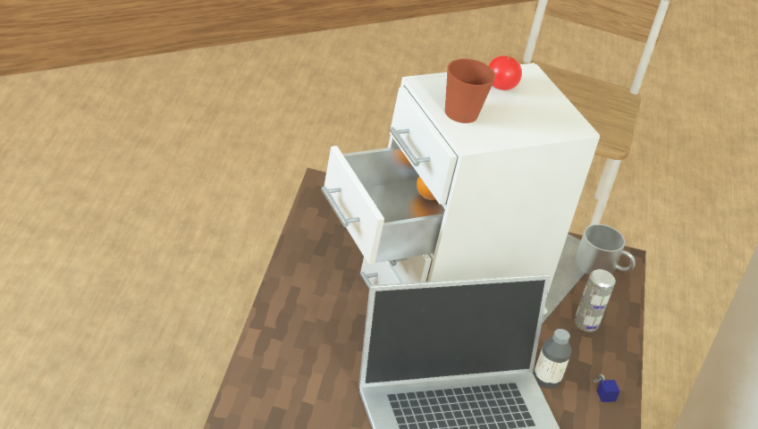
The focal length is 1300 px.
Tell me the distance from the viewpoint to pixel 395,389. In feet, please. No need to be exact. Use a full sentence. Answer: Seen from the camera, pixel 395,389 lies at a depth of 8 ft.
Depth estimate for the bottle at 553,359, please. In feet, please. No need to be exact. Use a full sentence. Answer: The bottle at 553,359 appears at a camera distance of 8 ft.
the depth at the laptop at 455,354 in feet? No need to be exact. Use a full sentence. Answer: In camera coordinates, the laptop at 455,354 has a depth of 8 ft.
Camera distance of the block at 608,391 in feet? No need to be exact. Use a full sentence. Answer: The photo places the block at 608,391 at a depth of 8 ft.
